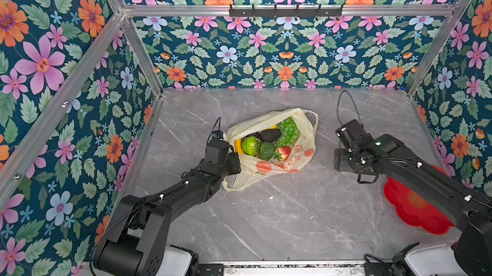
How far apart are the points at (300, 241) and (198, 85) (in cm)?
81.1
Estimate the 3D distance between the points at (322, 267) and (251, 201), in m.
0.295
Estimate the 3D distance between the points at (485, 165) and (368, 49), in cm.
58.0
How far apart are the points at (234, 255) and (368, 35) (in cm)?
93.2
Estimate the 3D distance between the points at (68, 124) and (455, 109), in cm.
127.9
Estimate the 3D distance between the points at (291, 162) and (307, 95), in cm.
37.9
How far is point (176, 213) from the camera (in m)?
0.540
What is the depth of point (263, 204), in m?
0.897
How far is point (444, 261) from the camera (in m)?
0.538
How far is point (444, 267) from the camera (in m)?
0.545
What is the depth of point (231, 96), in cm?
121.8
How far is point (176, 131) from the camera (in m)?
1.086
